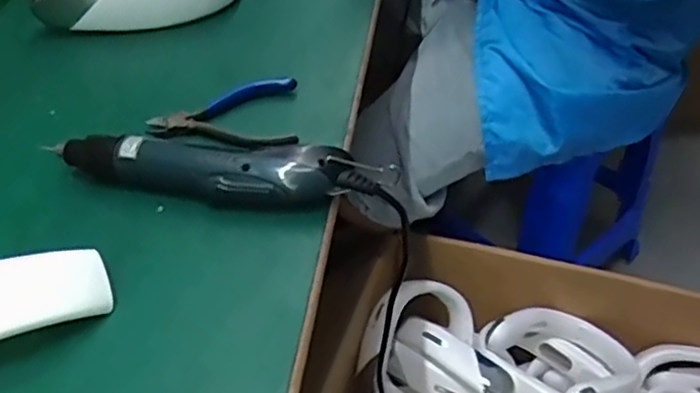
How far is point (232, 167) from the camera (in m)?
0.438
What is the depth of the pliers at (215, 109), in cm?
52.8
